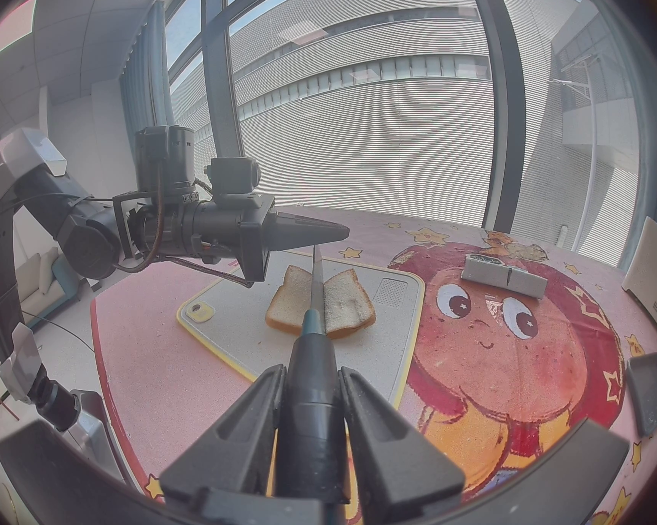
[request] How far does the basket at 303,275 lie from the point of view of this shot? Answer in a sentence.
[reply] I'd need a view that shows the basket, and this one doesn't.
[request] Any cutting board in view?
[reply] yep
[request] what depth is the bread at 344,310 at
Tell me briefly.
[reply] Somewhere near 18.0 centimetres.
